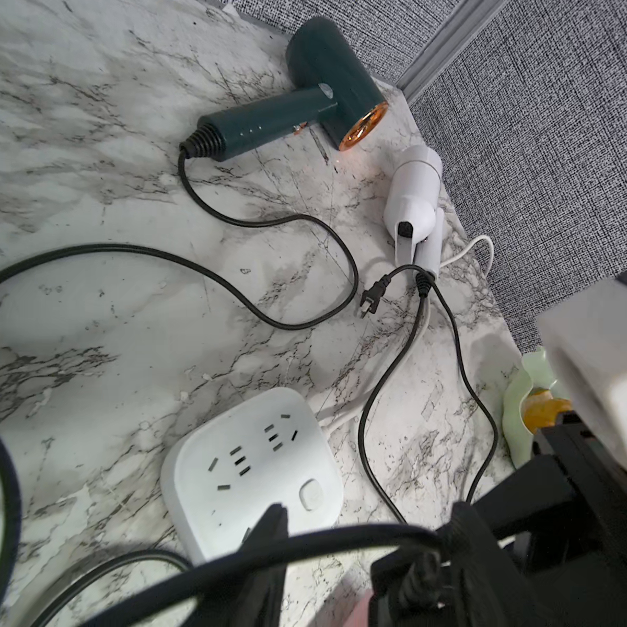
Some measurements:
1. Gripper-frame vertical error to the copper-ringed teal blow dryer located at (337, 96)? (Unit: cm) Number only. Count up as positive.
11.8
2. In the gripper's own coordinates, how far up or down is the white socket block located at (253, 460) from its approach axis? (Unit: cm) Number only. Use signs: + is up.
-7.8
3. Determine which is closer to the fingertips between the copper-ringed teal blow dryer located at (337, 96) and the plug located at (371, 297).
plug
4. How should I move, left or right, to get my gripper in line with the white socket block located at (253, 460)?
left
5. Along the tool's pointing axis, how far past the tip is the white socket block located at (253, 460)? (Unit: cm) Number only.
9.0
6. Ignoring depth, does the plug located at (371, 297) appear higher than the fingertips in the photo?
yes
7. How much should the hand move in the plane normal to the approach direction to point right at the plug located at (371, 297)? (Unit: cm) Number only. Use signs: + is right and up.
[0.9, -5.3]
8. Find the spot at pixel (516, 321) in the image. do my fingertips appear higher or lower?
lower
